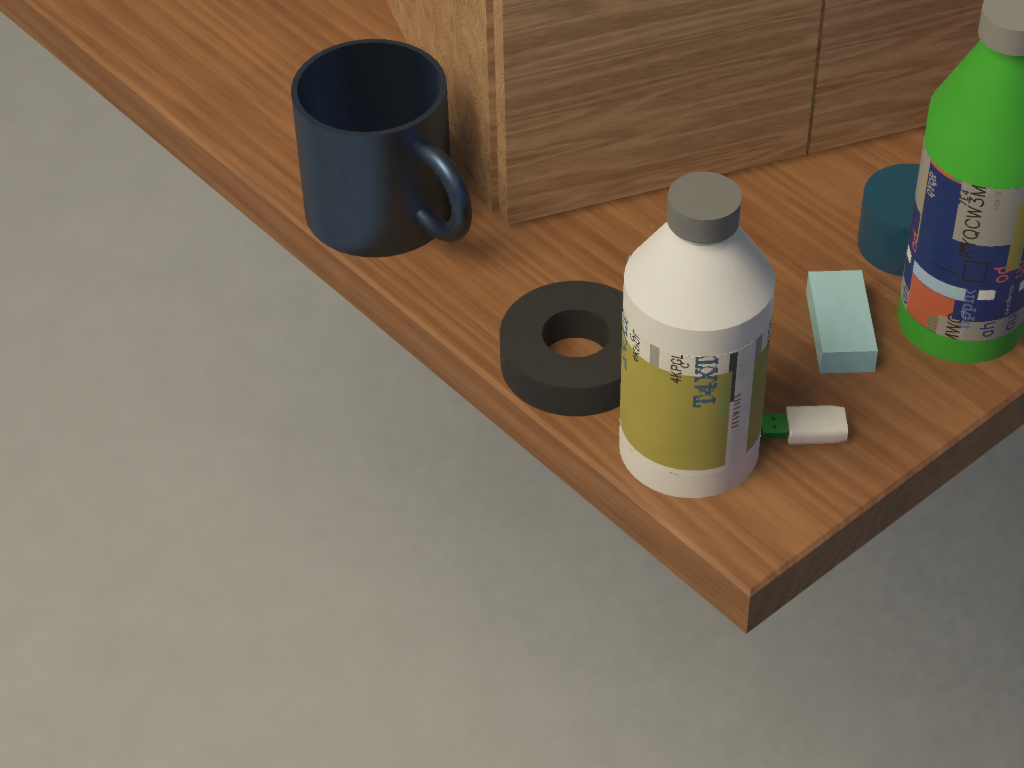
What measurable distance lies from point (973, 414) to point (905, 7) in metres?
0.22

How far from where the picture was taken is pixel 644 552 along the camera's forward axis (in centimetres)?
205.1

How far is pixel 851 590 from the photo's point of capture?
2.01 metres

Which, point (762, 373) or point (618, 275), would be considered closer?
point (762, 373)

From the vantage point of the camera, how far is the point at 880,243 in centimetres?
105.2

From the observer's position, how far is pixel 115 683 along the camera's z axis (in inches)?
76.94

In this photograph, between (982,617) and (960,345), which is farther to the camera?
(982,617)

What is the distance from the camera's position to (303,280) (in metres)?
2.32

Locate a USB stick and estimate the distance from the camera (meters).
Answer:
(807, 425), 0.977 meters

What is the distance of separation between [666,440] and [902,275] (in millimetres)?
190

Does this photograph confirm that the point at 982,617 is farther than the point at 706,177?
Yes

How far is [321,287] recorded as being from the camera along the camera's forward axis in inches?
91.08

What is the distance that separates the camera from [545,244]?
3.544 ft

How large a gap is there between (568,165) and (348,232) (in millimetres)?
115

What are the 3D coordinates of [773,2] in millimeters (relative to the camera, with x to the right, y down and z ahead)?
(127, -185, 1041)

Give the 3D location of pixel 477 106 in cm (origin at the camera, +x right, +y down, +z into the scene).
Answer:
(-1.7, -13.8, 107.1)

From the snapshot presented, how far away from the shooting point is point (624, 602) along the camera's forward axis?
200.9 centimetres

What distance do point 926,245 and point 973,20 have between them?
0.17 meters
